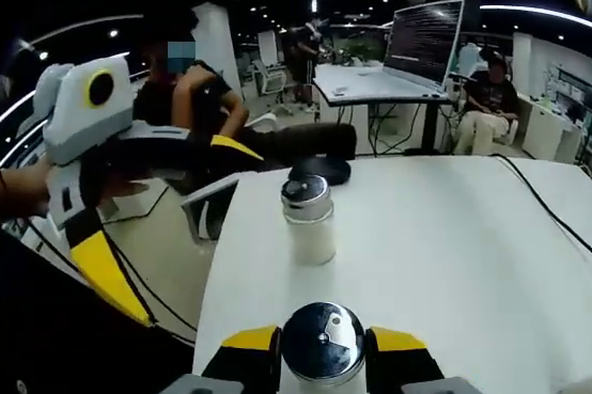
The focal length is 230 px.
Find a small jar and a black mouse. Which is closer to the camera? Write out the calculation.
Small jar: pixel (306, 197), depth ≈ 18.5 cm
Black mouse: pixel (333, 169), depth ≈ 34.8 cm
Compare the depths: 18.5 < 34.8
Answer: small jar
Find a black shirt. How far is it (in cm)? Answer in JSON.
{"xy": [479, 87], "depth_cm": 131.6}
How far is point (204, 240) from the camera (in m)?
0.761
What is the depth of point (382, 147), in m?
1.992
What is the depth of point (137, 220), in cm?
161.9
